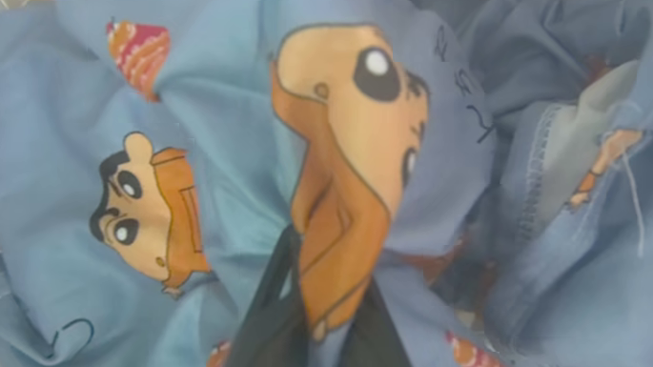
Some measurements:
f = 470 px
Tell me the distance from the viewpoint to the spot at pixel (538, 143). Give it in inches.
4.7 inches
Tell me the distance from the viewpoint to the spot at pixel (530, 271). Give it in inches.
4.8 inches
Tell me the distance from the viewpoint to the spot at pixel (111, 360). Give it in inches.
6.6 inches
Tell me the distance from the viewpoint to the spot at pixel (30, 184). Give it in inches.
6.4 inches
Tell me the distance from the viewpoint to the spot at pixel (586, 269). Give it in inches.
4.6 inches
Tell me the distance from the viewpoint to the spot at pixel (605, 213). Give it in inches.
4.6 inches
